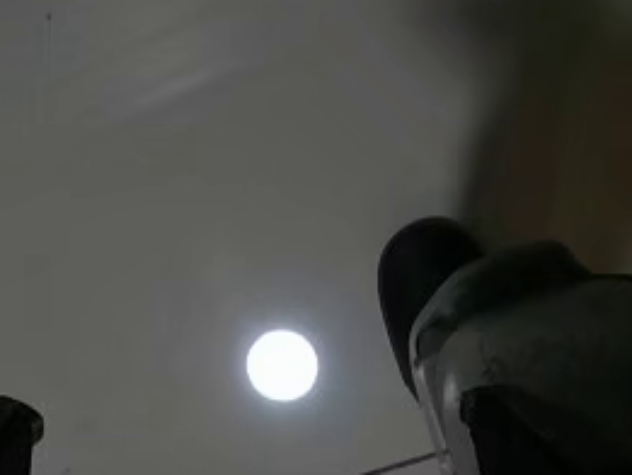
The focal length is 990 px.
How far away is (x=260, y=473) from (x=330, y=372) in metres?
0.084

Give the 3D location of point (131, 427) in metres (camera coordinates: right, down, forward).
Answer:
(-0.124, 0.128, 0.655)

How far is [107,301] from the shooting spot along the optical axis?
2.126 ft

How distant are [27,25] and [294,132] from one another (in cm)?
18.8

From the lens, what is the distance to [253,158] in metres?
0.628

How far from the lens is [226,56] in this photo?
24.59 inches

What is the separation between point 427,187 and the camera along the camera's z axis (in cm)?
62.7

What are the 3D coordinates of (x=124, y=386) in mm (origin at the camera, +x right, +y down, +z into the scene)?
(-128, 100, 652)

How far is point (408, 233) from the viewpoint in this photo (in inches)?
24.65

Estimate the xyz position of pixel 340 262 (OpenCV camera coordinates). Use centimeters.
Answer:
(1.4, 1.6, 63.4)

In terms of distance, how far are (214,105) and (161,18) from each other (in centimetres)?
6.5

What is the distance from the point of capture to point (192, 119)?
0.632 metres

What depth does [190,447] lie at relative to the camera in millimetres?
653

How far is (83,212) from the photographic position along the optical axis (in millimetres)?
643

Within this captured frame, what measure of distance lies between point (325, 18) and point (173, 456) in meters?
0.300

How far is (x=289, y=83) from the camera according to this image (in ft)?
2.034

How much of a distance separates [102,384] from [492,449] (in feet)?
1.877

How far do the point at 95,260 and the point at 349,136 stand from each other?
18.3 cm
